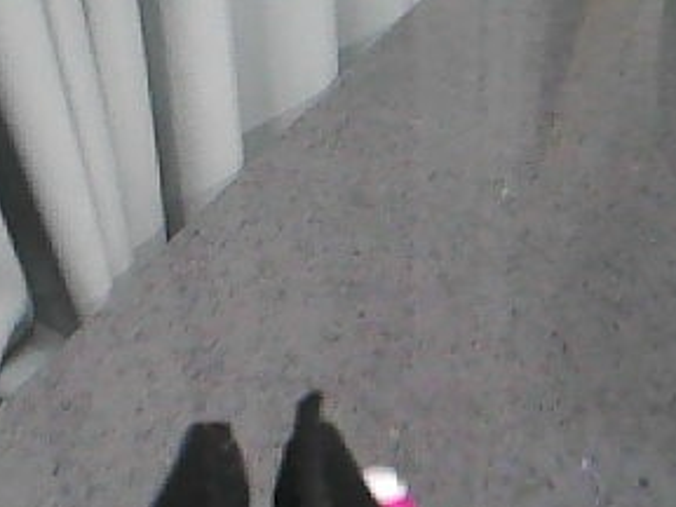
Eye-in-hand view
Between the point at (418, 480) and the point at (287, 327), the object deeper in the scene is the point at (287, 327).
Measured in 3D, the distance from the point at (259, 322) to the point at (397, 339) is 6 centimeters.
As the crow flies, the point at (221, 99) to the point at (433, 224) is 13 centimeters.
The Euclidean distance from the point at (418, 480) to the point at (287, 327) measures 10 centimeters.
The camera's distance to the point at (259, 322) comes out to 53 centimeters.
